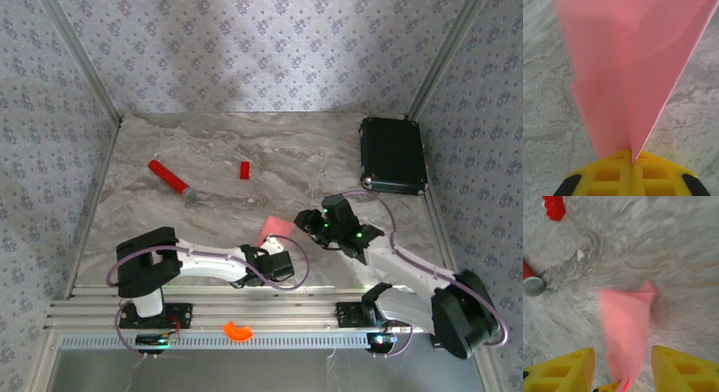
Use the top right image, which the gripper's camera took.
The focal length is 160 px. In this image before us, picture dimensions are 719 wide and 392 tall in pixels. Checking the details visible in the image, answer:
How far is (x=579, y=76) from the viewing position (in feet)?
0.345

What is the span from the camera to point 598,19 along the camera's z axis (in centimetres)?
9.7

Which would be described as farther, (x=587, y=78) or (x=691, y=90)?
(x=587, y=78)

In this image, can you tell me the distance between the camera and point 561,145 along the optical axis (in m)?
0.113

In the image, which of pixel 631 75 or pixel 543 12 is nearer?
pixel 631 75

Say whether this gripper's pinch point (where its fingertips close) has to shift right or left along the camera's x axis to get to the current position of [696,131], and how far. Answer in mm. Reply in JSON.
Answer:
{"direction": "right", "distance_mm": 33}

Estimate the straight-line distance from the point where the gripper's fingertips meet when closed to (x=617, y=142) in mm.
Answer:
12

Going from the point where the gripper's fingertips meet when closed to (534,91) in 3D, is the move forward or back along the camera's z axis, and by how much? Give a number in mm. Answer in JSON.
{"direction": "forward", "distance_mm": 28}

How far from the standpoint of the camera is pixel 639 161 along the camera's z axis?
0.074 metres

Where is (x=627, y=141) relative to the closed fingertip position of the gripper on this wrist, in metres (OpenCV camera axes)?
(-0.002, -0.010, 0.001)

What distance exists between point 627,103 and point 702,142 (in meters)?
0.045

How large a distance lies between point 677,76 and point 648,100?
0.020 meters

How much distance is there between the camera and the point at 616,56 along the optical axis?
0.093 metres

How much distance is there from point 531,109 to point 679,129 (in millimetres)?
106

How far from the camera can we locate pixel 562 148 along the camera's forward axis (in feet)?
0.371

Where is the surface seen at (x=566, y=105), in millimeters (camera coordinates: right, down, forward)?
(-37, 5, 110)

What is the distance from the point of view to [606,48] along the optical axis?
95 mm

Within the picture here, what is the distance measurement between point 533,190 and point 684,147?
11.8 centimetres

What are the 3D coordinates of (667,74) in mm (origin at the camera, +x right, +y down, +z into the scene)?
(24, -12, 84)

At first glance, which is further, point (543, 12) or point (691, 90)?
point (543, 12)

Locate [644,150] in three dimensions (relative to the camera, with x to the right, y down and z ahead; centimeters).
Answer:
(1.3, 2.8, 8.5)

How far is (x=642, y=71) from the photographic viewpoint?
88 mm

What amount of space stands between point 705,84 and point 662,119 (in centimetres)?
2.9

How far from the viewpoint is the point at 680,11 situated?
0.079 meters

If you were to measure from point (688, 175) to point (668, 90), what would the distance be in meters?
0.042
